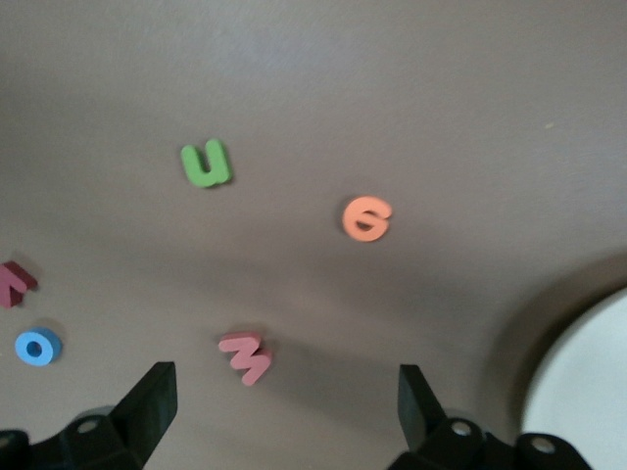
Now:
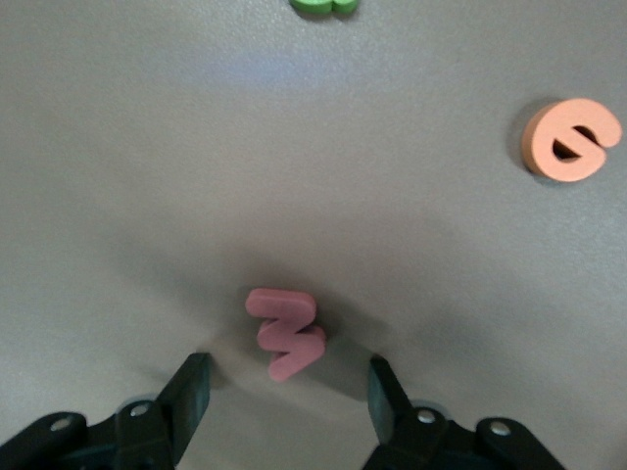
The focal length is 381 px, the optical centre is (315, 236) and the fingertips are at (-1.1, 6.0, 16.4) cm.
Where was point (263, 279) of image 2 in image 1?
[224, 329]
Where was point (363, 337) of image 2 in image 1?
[294, 350]
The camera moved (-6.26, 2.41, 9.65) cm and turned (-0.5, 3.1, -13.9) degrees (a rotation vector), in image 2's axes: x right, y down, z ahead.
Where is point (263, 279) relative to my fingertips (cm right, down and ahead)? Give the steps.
Same point in image 1: (224, 329)
Lens distortion: small
With the camera's turn undone = (224, 329) rotated by (0.5, -3.1, 13.9) degrees = (183, 300)
Parallax in x = 183 - 263 = -80 px
Pixels from centre = 183 - 315 = -132 px
Depth = (focal length * move right - pixels from centre * move ahead) / parallax = (381 * (-6.26) - (-132) * 9.65) / (-80) = (-2385.06 - (-1273.8)) / (-80) = -1111.26 / (-80) = 13.9 cm
Right of the camera = (x - centre x) * depth / focal length = (263 - 315) * 13.9 / 381 = -1.9 cm
Down from the camera = (y - centre y) * depth / focal length = (279 - 236) * 13.9 / 381 = 1.6 cm
From the fingertips = (right, down, depth) - fingertips = (-1.9, 1.6, 13.9) - (-1.1, 6.0, 16.4) = (-0.8, -4.4, -2.5) cm
Is that point where the fingertips would close? no
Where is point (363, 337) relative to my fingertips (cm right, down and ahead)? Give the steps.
Same point in image 1: (294, 350)
Lens distortion: small
With the camera's turn undone = (294, 350) rotated by (0.5, -3.1, 13.9) degrees = (247, 336)
Parallax in x = 247 - 363 = -116 px
Pixels from centre = 247 - 315 = -68 px
Depth = (focal length * move right - pixels from centre * move ahead) / parallax = (381 * (-6.26) - (-68) * 9.65) / (-116) = (-2385.06 - (-656.2)) / (-116) = -1728.86 / (-116) = 14.9 cm
Right of the camera = (x - centre x) * depth / focal length = (363 - 315) * 14.9 / 381 = 1.9 cm
Down from the camera = (y - centre y) * depth / focal length = (337 - 236) * 14.9 / 381 = 3.9 cm
From the fingertips = (right, down, depth) - fingertips = (1.9, 3.9, 14.9) - (-1.1, 6.0, 16.4) = (3.0, -2.1, -1.5) cm
Is that point where the fingertips would close? no
